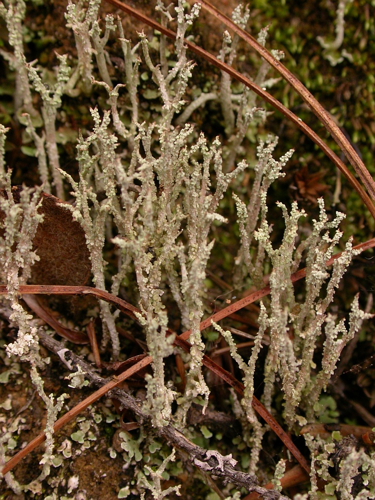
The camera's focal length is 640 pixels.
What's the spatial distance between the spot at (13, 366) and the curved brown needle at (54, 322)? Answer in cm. 1.1 centimeters
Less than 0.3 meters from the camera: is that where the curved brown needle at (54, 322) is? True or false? true
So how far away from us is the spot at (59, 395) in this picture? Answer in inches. 4.6 inches
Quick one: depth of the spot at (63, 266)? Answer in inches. 4.7 inches
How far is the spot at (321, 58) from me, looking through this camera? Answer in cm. 14.4 centimeters
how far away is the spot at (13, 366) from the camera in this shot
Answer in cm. 11.7 centimeters
